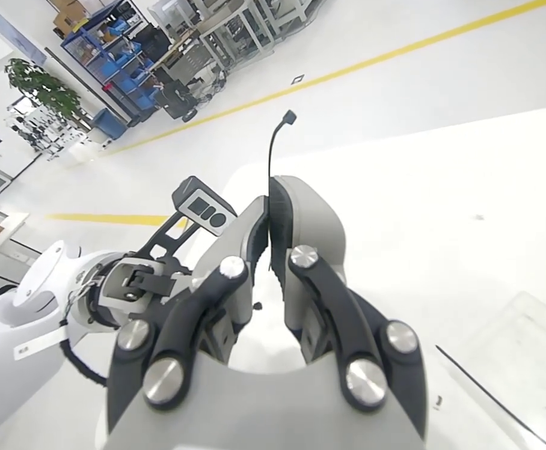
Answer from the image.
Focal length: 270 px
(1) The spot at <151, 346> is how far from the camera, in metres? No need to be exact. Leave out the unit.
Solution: 0.07
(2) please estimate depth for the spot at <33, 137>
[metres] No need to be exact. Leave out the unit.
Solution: 5.14
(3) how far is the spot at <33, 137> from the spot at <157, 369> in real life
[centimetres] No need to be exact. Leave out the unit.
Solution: 723
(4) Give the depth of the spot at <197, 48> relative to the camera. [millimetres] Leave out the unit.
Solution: 3643
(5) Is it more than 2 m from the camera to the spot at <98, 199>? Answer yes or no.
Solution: Yes
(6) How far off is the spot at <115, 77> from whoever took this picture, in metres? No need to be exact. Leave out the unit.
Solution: 4.13
